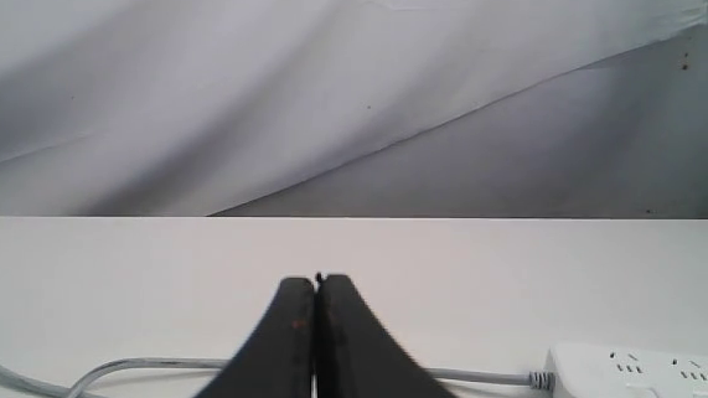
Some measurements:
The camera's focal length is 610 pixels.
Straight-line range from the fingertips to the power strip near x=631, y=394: 0.362 m.
